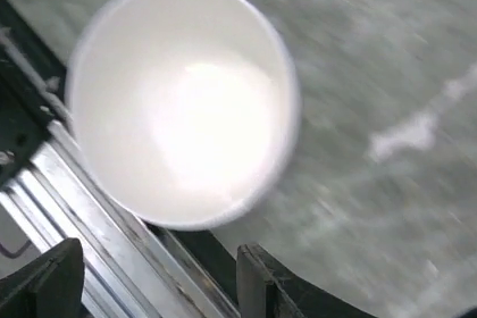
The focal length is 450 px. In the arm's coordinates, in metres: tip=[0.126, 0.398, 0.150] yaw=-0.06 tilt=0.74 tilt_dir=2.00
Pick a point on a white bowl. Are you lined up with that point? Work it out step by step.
White bowl: pixel (184, 102)
Going straight down, the gripper lands at: (230, 196)
Gap right in the picture ≈ -0.038 m
Gap up in the picture ≈ 0.043 m
Picture right, in the arm's axes = (cos(yaw), sin(yaw)) = (cos(-0.06), sin(-0.06)) = (0.998, -0.060)
Picture up, in the arm's axes = (-sin(yaw), cos(yaw)) = (0.060, 0.998)
Move = gap right * picture right + gap up * picture up = -0.038 * (0.998, -0.060) + 0.043 * (0.060, 0.998) = (-0.035, 0.045) m
Target = tip + move = (0.126, 0.398) + (-0.035, 0.045) = (0.091, 0.443) m
Distance to move = sqrt((-0.035)^2 + 0.045^2) = 0.057 m
Lined up (within 0.02 m)? 0.057 >= 0.02, so no
